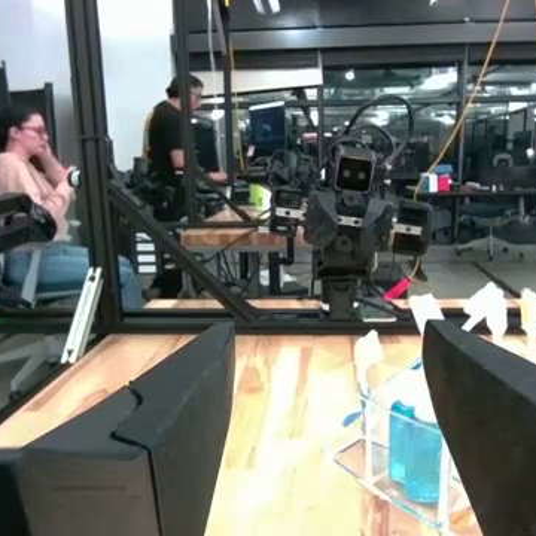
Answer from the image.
Along its own axes, the gripper should go toward the blue bottle near [423, 444] by 8.9 centimeters to the right and 20.3 centimeters down.
Along the tool axis, the blue bottle near [423, 444] sits beyond the tool tip by 20.3 centimeters.
